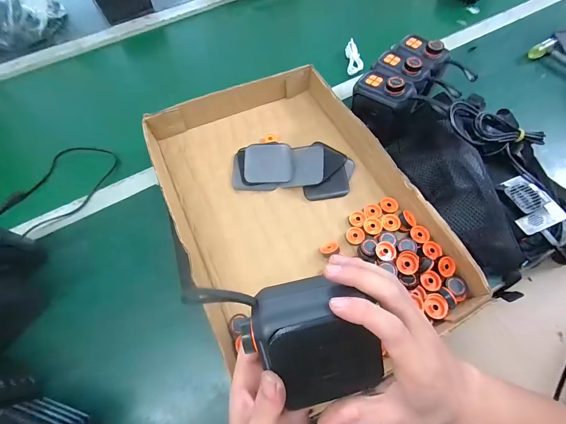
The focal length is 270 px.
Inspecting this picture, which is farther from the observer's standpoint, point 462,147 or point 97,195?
point 97,195

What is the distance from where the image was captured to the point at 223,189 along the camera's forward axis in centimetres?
43.7

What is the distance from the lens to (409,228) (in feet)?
1.263

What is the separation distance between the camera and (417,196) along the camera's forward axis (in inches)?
14.89

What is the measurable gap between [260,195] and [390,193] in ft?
0.665

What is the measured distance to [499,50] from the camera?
1.867 ft

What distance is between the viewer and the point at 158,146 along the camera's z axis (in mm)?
467

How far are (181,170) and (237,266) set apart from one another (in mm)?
189

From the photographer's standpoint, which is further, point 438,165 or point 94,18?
point 94,18

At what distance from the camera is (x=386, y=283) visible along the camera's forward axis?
0.632 ft

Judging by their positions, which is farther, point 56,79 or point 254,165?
point 56,79

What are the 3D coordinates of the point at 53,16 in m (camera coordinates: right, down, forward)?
(-0.564, -0.482, 0.673)

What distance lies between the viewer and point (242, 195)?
0.435 meters

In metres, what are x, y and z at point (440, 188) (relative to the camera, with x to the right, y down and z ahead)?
(0.228, -0.034, 0.397)

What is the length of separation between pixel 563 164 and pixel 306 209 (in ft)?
1.381

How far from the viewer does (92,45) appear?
668 millimetres

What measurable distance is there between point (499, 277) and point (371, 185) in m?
0.211

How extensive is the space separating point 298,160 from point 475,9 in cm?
60.0

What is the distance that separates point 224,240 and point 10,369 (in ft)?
0.901

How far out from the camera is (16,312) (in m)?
0.337

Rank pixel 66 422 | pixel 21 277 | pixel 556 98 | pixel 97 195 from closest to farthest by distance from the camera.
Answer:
pixel 66 422
pixel 21 277
pixel 97 195
pixel 556 98

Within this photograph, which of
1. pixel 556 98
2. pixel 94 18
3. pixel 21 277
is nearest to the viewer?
pixel 21 277

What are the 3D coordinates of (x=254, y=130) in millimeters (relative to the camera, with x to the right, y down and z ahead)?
(-54, -151, 505)
